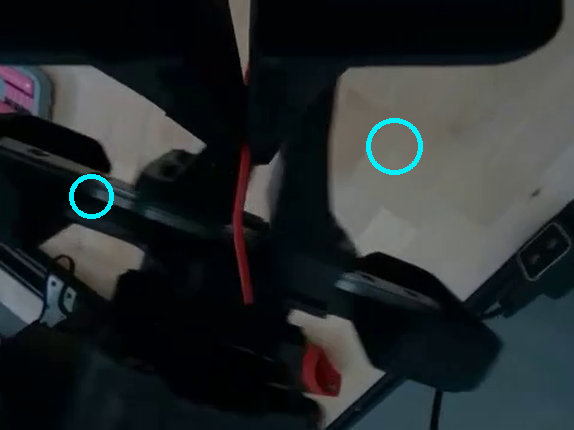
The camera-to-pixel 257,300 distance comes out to 5 inches.
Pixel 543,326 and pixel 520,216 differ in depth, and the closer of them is pixel 520,216.
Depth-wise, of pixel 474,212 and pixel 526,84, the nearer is pixel 526,84.
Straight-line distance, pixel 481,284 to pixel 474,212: 3 inches.
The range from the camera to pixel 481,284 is 14 inches.
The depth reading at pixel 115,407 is 3 inches.
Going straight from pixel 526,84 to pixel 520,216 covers 4 inches.
